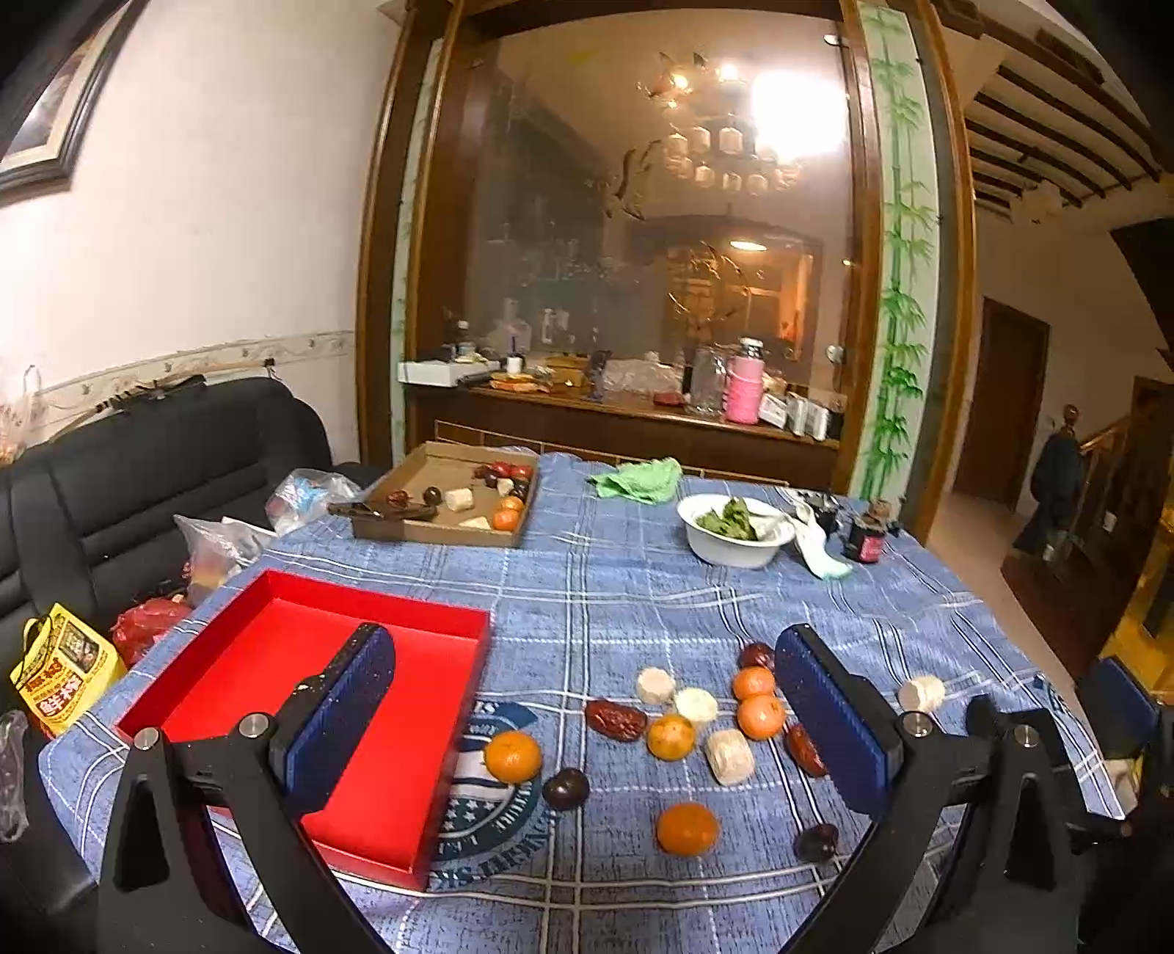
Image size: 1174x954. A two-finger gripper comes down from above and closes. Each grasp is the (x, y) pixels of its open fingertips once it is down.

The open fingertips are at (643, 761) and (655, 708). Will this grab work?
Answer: No

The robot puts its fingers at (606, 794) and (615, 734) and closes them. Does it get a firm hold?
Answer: No

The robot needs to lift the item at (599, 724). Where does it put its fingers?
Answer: [[601, 762], [624, 696]]

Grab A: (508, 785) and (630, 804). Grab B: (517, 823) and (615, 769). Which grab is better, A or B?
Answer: B

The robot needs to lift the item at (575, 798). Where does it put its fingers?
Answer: [[534, 833], [595, 757]]

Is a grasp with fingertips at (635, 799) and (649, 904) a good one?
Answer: No

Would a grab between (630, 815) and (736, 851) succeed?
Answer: Yes

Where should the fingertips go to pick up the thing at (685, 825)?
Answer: [[637, 839], [726, 831]]

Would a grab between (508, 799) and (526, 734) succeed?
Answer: Yes

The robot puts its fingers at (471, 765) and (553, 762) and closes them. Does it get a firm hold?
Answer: Yes

